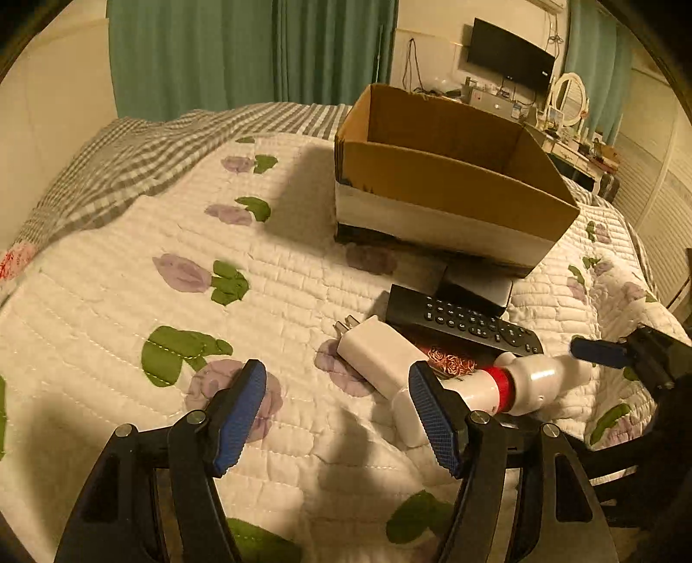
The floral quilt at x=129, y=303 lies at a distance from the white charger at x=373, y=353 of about 15.9 cm.
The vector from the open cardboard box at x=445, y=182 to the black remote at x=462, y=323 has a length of 11.1 cm.
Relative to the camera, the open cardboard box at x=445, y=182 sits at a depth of 17.8 cm.
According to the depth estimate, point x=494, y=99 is 114.0 cm from the camera.
